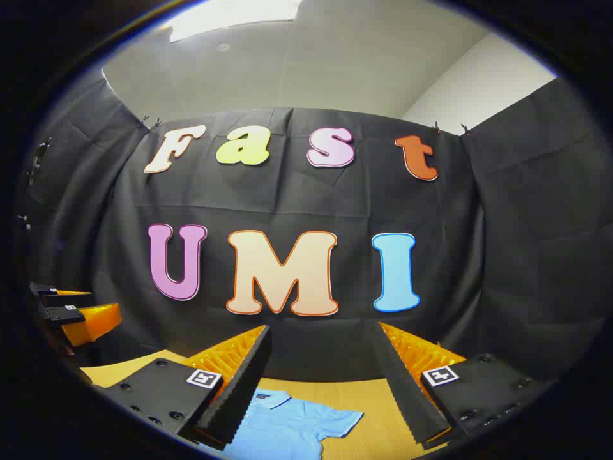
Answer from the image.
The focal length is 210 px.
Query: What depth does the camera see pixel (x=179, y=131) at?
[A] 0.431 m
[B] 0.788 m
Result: [B] 0.788 m
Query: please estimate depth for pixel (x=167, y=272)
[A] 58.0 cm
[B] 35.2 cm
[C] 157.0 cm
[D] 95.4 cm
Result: [A] 58.0 cm
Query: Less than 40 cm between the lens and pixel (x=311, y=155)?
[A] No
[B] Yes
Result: [A] No
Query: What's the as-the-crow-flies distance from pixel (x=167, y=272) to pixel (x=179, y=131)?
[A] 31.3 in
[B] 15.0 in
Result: [A] 31.3 in
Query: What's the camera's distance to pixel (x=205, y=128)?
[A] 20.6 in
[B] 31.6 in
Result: [B] 31.6 in
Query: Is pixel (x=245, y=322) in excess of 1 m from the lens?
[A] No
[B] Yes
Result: [A] No
